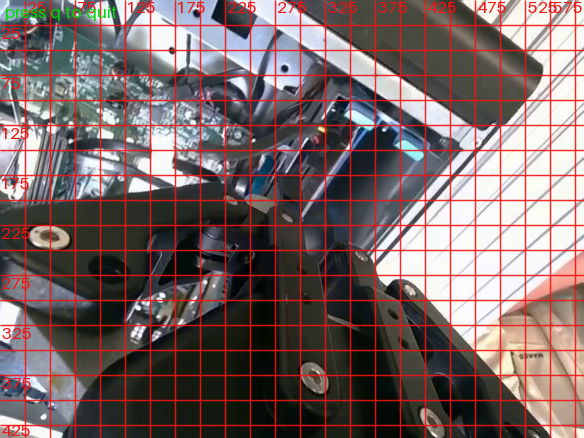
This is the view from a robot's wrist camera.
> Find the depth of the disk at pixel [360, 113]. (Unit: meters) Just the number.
0.181
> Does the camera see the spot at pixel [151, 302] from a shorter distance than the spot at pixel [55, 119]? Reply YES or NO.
NO
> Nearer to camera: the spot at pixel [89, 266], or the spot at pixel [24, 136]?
spot at pixel [89, 266]
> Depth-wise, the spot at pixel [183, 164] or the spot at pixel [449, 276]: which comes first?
spot at pixel [183, 164]
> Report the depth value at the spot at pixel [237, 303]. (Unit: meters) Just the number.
0.082
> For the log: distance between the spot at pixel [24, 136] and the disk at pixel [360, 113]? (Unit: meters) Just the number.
0.324
